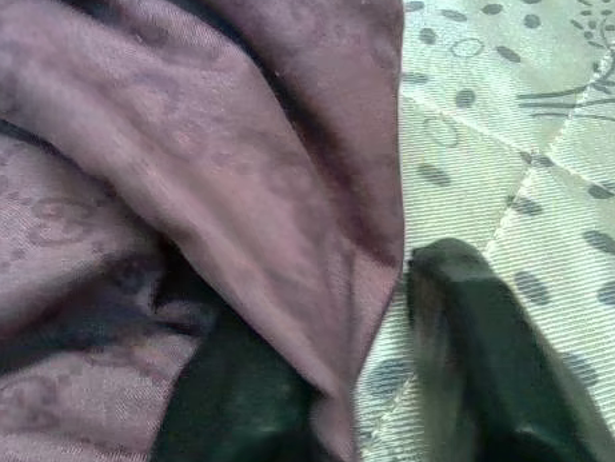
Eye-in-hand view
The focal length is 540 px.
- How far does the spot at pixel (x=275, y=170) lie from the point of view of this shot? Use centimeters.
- 8.0 centimeters
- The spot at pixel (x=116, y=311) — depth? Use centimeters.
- 8.2 centimeters
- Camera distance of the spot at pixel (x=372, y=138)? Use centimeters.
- 9.6 centimeters
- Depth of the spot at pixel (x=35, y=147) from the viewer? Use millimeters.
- 87 millimeters
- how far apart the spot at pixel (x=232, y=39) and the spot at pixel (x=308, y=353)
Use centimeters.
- 5.1 centimeters
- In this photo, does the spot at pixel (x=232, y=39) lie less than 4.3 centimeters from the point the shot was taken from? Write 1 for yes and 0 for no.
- 0
